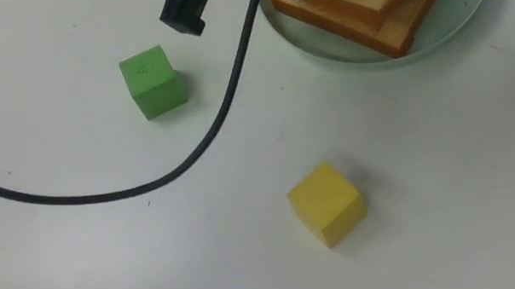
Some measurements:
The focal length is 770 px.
Relative to the yellow cube at (327,201), which way is the green cube at (157,88) in the photo: right or left?
A: left
B: right
Answer: A
The yellow cube at (327,201) narrower than 10 cm?
A: No
B: Yes
Answer: B
quick one: in the image, would the green cube at (157,88) go down or up to get to the yellow cube at (327,201)?
A: down
B: up
Answer: A
In this gripper camera view, is the green cube at (157,88) too wide to fit between fingers that open to 2 cm?
A: Yes
B: No
Answer: A
